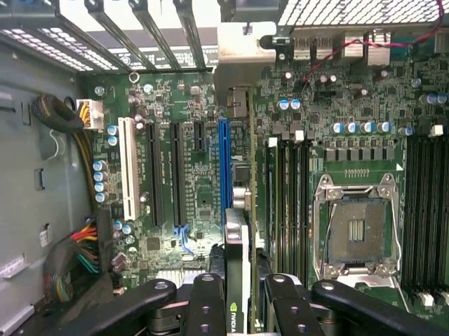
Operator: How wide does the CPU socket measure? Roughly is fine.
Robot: 3in.
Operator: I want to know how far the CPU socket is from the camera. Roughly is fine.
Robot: 10in.
